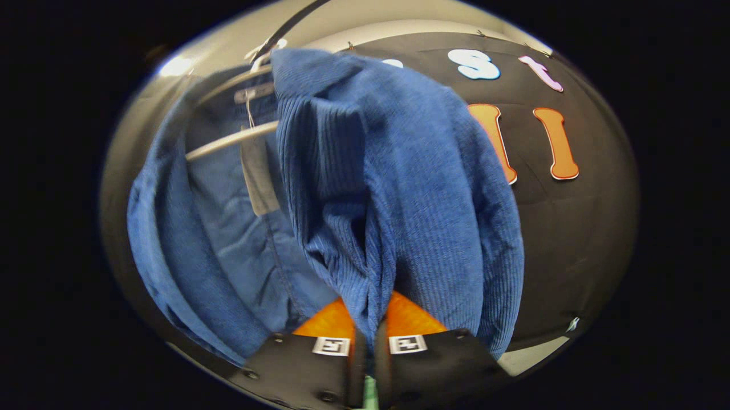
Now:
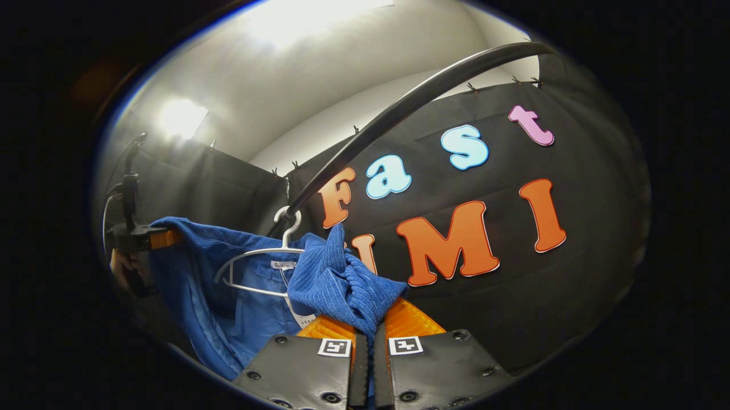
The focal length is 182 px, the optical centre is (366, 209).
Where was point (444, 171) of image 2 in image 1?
[452, 76]
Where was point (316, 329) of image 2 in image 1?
on the gripper
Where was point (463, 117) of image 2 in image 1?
[472, 46]
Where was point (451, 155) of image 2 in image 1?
[460, 66]
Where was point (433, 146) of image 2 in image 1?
[438, 58]
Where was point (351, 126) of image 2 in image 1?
[341, 44]
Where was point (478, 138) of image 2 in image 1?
[488, 61]
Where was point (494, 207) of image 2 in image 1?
[508, 116]
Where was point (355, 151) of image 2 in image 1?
moved
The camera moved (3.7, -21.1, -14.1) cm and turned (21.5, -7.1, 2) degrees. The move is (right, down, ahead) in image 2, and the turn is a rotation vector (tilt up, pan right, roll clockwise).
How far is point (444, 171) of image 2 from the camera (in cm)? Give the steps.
In image 1: (452, 76)
Lens distortion: too large to triangulate
Depth ≈ 77.1 cm
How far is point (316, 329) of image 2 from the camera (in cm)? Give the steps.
In image 1: it moves with the camera, so can't triangulate
Depth ≈ 7.2 cm
